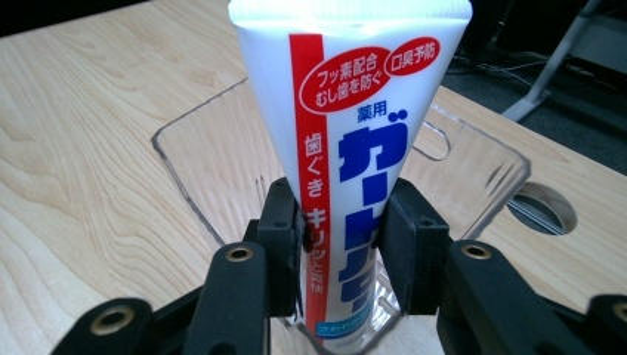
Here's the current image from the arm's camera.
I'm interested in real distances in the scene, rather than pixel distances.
Tell me how far it is between point (539, 243) and point (575, 222).
Straight line: 40 mm.

What depth would a depth sensor at the camera report for point (166, 246)?
Looks like 212 mm.

State how much farther from the camera point (539, 243) is than point (296, 200).
Around 135 mm, I think.

What depth would a depth sensor at the camera report for point (547, 292)?
Approximately 198 mm.

How far back from the lens is point (401, 95)?
Approximately 71 mm.

Give me the range from the camera to point (575, 222).
Somewhere near 233 mm.

What depth does the camera see point (68, 49) at?
374 mm from the camera.

